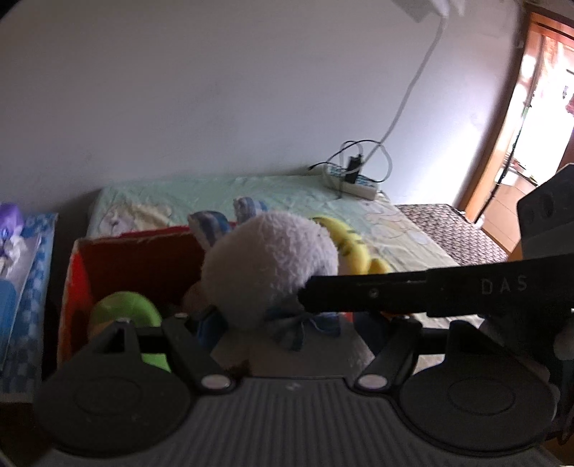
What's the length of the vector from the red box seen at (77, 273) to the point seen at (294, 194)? about 52.5 cm
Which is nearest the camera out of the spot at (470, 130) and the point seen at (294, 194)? the point seen at (294, 194)
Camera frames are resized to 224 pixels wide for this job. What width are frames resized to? Frames are resized to 224 pixels wide.
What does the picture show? A black gripper holds a fluffy stuffed toy in front of an open box of other colourful items, in a room with a pale wall.
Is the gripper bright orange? No, it's black.
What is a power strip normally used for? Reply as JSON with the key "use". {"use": "supplying power to several plugged-in devices"}
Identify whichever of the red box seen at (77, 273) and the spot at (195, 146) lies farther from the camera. the spot at (195, 146)
